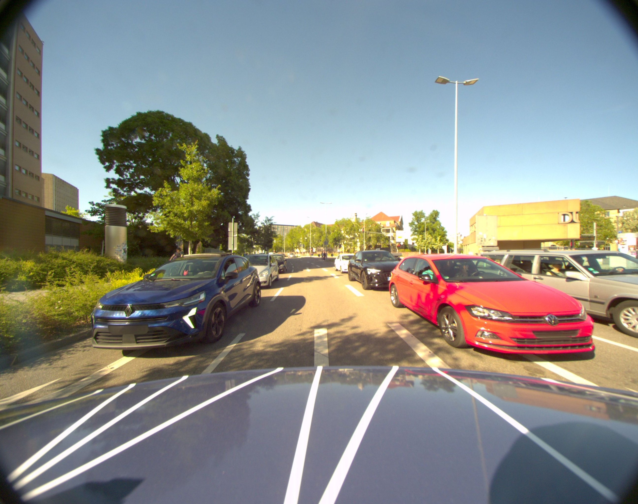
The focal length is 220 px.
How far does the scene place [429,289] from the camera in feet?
13.2

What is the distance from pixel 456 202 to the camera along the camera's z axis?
13925 mm

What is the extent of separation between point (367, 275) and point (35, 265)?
45.8 ft

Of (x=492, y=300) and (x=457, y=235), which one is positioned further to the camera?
(x=457, y=235)

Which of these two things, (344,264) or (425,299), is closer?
(425,299)

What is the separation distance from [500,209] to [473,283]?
32818 millimetres

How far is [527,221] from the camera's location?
28301 mm

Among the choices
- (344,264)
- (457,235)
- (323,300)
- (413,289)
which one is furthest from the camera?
(344,264)

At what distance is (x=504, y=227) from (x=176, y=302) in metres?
37.2

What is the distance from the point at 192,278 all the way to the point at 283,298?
3577mm

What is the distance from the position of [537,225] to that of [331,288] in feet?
105

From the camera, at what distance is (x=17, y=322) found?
387 centimetres

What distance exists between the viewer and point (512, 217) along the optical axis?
95.1 feet

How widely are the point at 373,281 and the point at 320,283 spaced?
430 cm

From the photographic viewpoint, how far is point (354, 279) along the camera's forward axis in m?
11.8

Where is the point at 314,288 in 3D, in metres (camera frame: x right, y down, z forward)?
(-0.27, 1.61, 10.54)

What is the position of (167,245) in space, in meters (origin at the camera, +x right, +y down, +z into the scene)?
(-25.60, -1.43, 37.66)

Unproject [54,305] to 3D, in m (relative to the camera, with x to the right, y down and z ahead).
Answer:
(-5.75, 1.09, 4.85)

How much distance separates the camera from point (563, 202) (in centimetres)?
2683

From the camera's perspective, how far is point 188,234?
9258mm

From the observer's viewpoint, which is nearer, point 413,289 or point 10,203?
point 413,289

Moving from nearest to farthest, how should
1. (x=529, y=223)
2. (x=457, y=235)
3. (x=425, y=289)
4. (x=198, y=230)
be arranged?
(x=425, y=289) < (x=198, y=230) < (x=457, y=235) < (x=529, y=223)

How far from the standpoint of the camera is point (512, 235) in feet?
95.1
